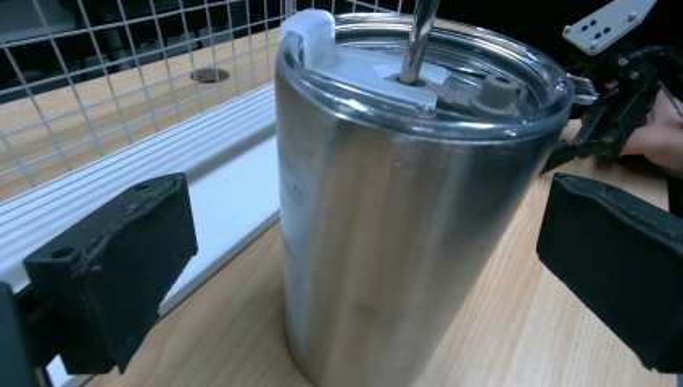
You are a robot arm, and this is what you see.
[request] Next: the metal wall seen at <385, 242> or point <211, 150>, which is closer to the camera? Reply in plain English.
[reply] Of the metal wall seen at <385, 242> and point <211, 150>, nearest the camera position is the metal wall seen at <385, 242>.
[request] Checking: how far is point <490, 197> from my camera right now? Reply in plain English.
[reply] The range from the camera to point <490, 197> is 9.4 centimeters.
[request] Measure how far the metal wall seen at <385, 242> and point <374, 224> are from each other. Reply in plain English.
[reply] The vector from the metal wall seen at <385, 242> to point <374, 224> has a length of 0.7 centimeters.
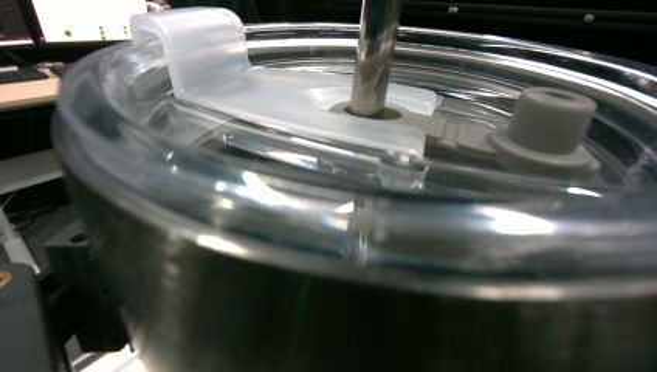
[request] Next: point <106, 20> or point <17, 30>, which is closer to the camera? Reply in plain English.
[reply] Of point <106, 20> and point <17, 30>, nearest the camera position is point <17, 30>.
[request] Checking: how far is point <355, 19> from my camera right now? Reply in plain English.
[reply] The range from the camera to point <355, 19> is 114.6 centimeters.
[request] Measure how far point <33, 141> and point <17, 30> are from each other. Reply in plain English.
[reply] The vector from point <33, 141> to point <17, 30> has a length of 54.5 centimeters.
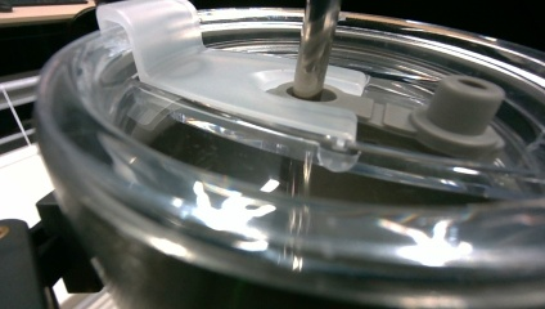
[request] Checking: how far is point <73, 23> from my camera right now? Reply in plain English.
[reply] The range from the camera to point <73, 23> is 132.1 centimeters.
